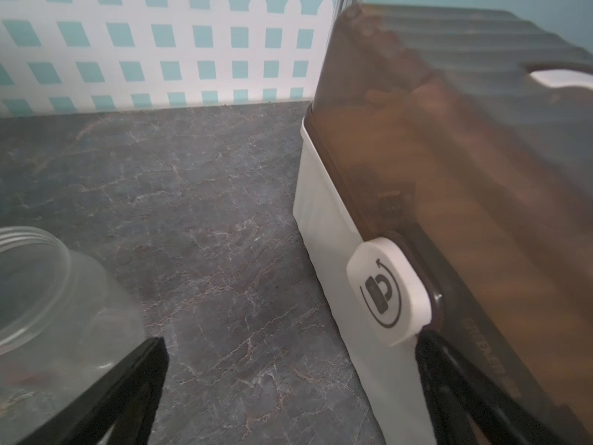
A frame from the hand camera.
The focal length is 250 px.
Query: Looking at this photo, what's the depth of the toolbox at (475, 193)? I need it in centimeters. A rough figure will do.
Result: approximately 11 cm
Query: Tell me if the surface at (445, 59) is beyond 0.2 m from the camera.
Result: no
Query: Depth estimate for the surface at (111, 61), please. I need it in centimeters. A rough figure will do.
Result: approximately 38 cm
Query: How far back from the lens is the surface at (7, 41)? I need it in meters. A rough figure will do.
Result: approximately 0.32 m
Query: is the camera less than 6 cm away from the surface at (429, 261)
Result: no
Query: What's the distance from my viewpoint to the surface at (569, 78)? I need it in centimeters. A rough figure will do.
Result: approximately 15 cm
